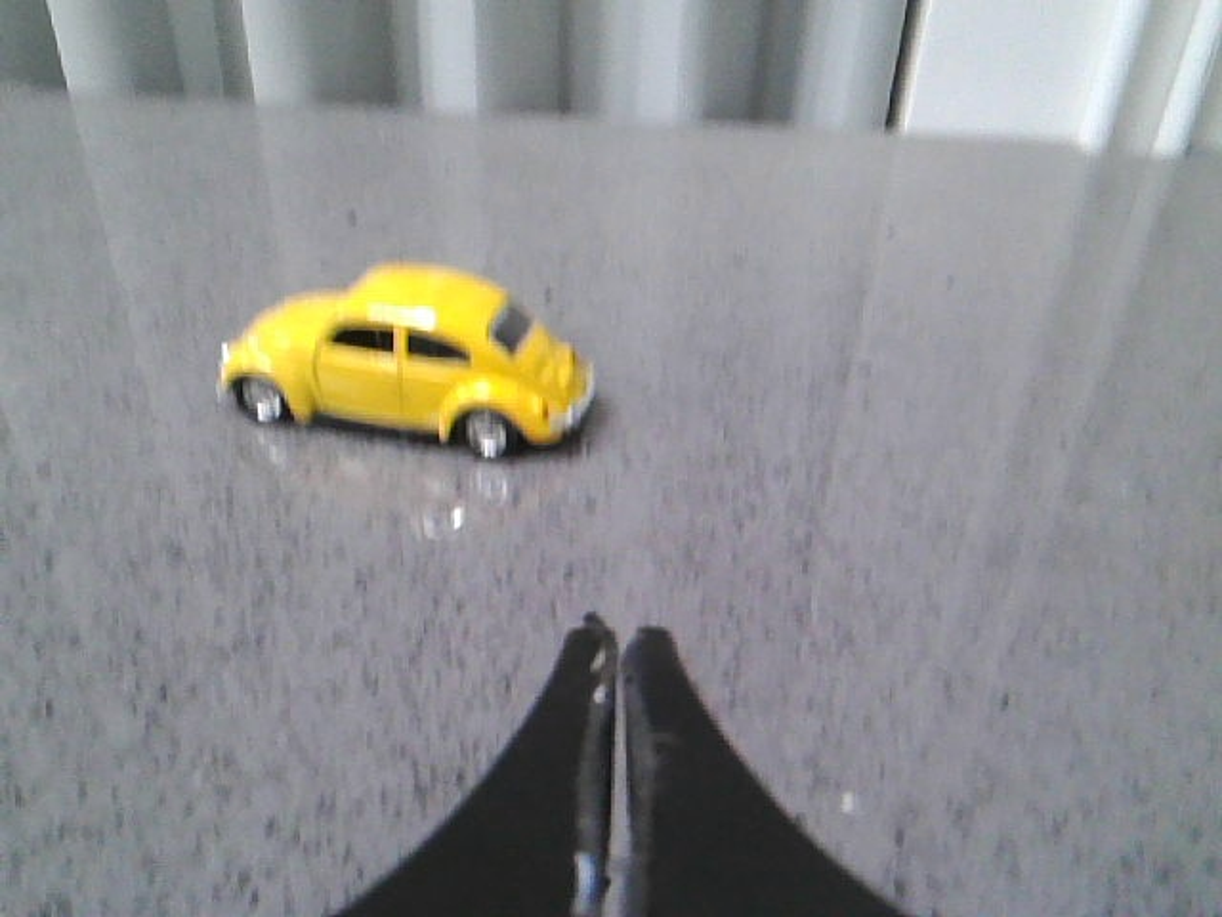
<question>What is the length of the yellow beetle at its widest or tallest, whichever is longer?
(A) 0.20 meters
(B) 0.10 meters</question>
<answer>(B) 0.10 meters</answer>
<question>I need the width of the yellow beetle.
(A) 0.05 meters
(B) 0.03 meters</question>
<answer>(A) 0.05 meters</answer>
